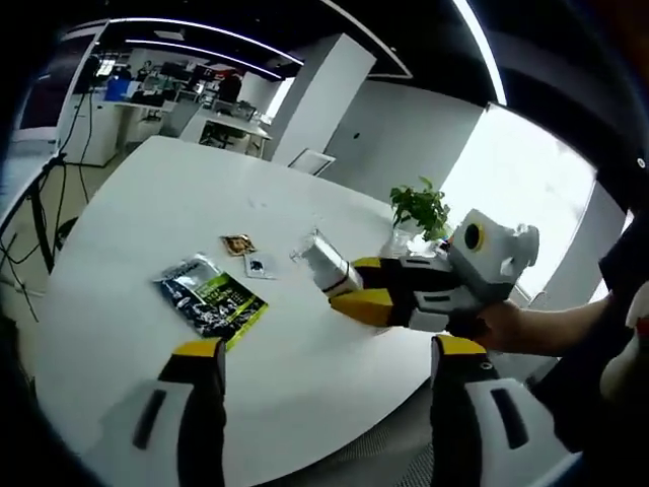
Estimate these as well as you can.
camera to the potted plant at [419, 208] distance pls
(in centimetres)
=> 103.8 cm.
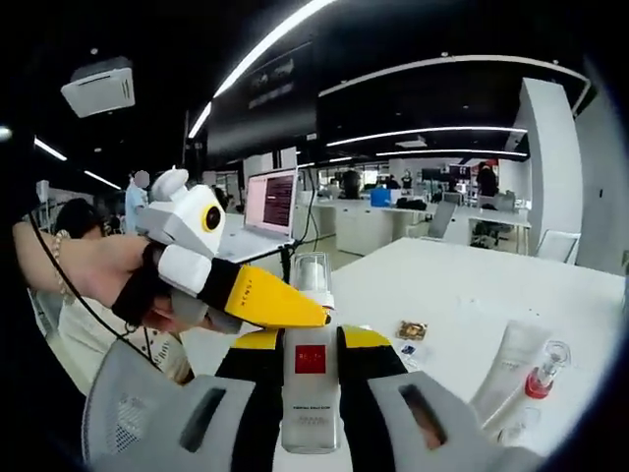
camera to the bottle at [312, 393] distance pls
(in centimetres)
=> 7.8 cm.
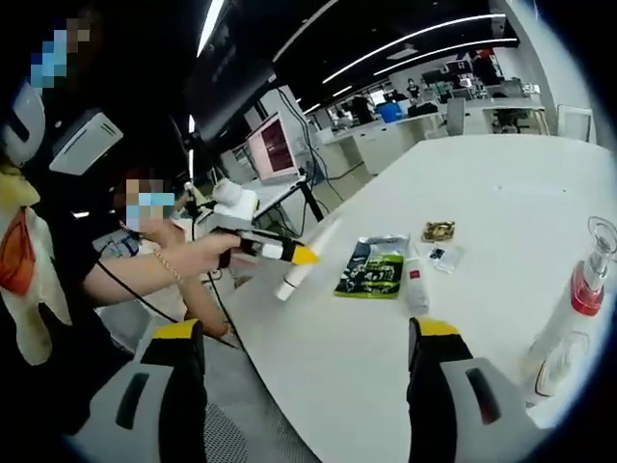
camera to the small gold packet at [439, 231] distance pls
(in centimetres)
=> 33.0 cm.
